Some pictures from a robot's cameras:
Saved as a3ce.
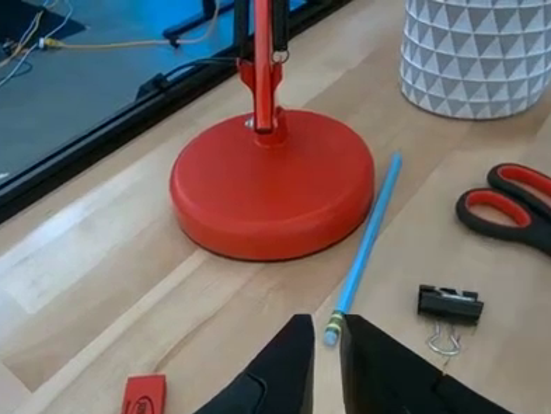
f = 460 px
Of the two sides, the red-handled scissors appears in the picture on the right.
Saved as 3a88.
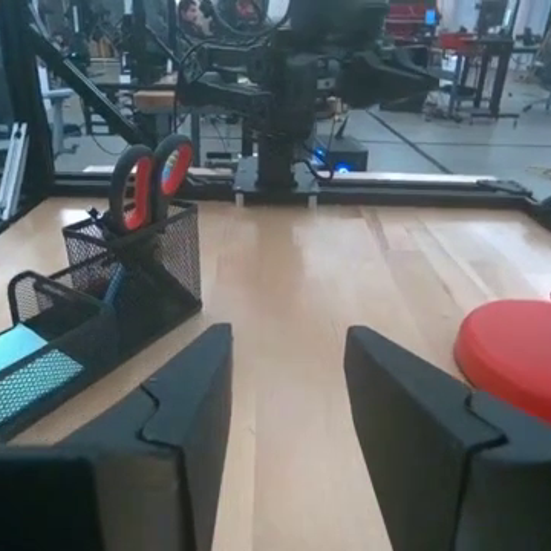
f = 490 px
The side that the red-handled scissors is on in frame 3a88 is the left.
